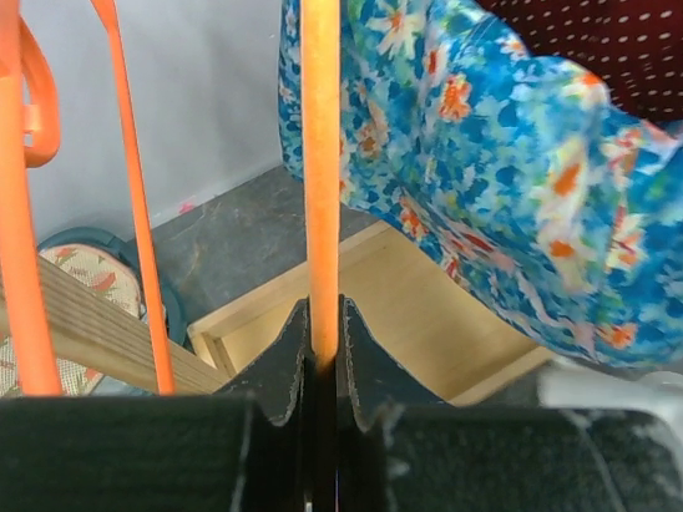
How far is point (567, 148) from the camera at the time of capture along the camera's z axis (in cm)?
24.8

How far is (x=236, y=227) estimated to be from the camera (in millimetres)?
688

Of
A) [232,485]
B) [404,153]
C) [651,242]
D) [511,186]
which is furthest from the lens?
[404,153]

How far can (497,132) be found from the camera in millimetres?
261

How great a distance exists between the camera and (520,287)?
1.060 feet

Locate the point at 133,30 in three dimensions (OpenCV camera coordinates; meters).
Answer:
(-0.207, -0.224, 0.475)

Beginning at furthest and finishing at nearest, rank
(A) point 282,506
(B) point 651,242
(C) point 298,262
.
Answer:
(C) point 298,262, (B) point 651,242, (A) point 282,506

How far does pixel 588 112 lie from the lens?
240 mm

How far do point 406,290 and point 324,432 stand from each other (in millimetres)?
526

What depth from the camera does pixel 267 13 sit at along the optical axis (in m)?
0.53

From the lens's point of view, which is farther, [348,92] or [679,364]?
[679,364]

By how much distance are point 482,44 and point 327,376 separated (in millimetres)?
227

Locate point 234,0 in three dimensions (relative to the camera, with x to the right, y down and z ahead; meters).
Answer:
(-0.111, -0.267, 0.501)

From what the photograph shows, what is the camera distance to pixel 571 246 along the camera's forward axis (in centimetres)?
25.0

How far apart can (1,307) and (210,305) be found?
1.500 ft

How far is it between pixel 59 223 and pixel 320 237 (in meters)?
0.65

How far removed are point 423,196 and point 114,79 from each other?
0.37m

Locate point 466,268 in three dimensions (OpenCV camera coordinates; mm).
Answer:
(99, 10, 389)

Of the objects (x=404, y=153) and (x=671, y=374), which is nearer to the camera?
(x=404, y=153)

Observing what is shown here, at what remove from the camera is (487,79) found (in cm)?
25.8

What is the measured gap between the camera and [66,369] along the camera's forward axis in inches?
20.59

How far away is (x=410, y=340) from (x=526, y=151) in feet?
1.22

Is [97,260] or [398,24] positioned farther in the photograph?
[97,260]
